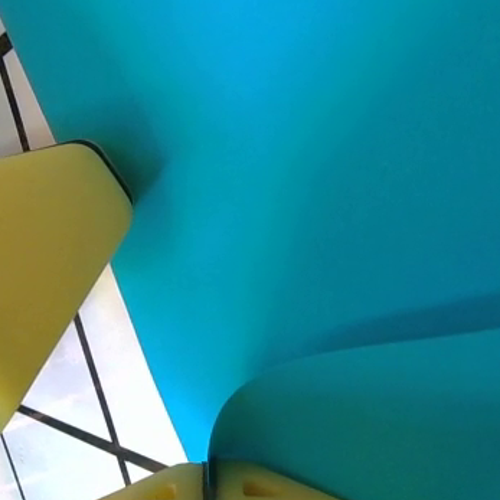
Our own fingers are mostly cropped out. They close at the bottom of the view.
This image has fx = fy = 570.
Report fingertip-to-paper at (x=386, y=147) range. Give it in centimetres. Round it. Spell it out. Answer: six centimetres
